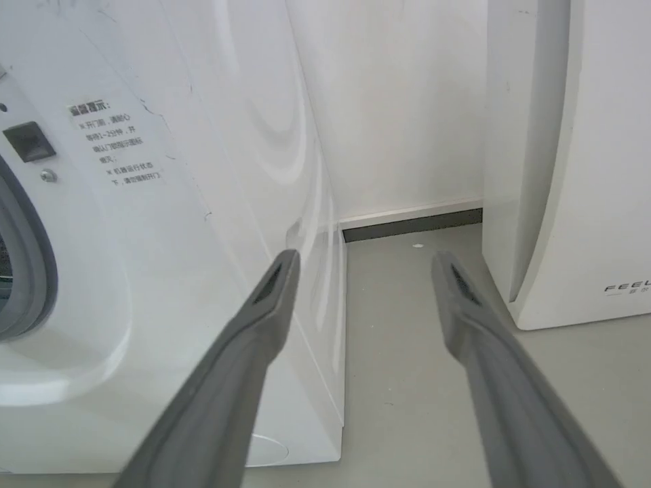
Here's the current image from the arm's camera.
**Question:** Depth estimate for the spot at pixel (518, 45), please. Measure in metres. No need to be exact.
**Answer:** It's about 0.34 metres away.

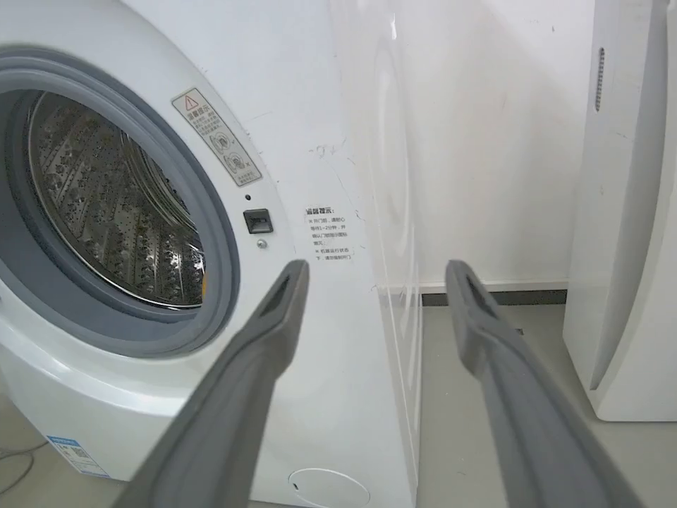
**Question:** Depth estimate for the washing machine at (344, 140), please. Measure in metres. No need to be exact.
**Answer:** It's about 0.24 metres away.

